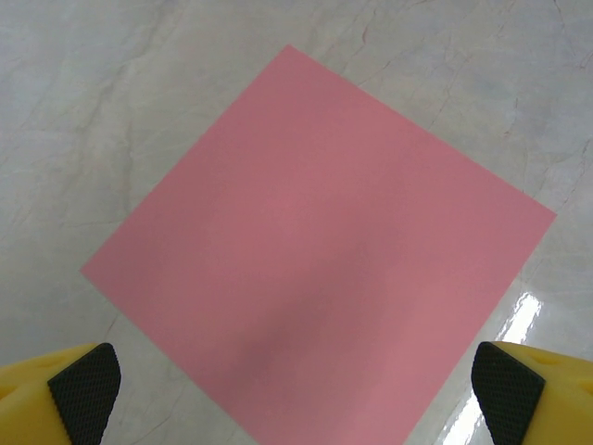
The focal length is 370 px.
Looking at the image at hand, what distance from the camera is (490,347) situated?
0.279ft

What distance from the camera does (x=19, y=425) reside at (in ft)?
0.202

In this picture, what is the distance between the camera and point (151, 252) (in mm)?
206

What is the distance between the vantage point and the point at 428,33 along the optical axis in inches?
9.08

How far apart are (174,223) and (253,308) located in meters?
0.067

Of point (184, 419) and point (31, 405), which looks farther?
point (184, 419)

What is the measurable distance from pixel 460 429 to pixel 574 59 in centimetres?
22.2

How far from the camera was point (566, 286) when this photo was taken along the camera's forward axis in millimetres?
185

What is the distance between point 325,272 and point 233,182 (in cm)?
7.5

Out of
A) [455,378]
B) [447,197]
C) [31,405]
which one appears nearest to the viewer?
[31,405]

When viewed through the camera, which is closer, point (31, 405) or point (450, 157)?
point (31, 405)

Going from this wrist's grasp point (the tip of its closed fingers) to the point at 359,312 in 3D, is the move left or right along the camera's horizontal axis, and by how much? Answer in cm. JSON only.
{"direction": "right", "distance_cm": 3.5}

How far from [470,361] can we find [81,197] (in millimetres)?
235

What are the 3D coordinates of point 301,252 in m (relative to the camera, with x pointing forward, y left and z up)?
(0.200, -0.006, -0.016)

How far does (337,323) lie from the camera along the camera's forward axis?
18.9cm

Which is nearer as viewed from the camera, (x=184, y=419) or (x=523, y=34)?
(x=184, y=419)

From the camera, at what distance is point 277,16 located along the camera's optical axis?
24.3 centimetres

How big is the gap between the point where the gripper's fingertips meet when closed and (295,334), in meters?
0.099

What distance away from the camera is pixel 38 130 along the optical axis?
0.233 metres

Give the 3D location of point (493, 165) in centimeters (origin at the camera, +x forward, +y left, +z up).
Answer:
(20.5, -11.5, 3.3)

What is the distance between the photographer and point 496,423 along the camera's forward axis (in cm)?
8.3

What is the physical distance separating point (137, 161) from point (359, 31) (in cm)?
16.5

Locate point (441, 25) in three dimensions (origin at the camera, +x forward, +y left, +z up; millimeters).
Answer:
(232, -97, 127)

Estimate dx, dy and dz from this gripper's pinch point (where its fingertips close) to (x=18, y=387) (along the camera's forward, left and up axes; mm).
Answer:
(-25, 52, 4)

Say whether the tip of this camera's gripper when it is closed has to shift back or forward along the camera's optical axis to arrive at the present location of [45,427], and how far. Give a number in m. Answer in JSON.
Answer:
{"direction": "back", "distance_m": 0.025}

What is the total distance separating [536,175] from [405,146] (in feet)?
0.242

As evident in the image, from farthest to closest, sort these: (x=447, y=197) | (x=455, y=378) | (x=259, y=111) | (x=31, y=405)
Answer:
(x=259, y=111) → (x=447, y=197) → (x=455, y=378) → (x=31, y=405)
